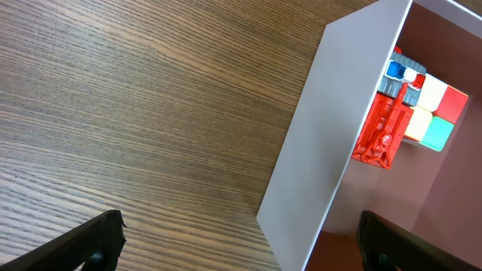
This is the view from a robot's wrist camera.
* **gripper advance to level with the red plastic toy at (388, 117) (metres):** 0.082
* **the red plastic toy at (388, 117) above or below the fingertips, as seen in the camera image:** above
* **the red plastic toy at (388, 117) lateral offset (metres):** right 0.100
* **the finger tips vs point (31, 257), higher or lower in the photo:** higher
